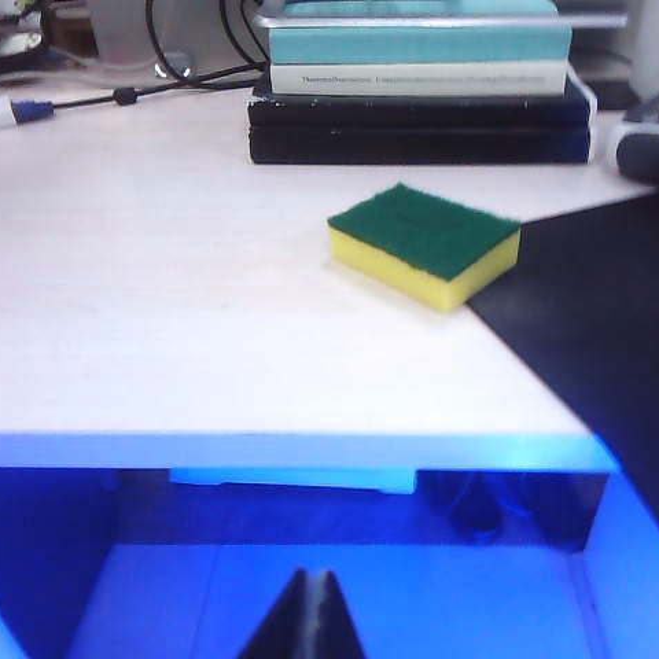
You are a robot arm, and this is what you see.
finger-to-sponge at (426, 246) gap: 290 mm.
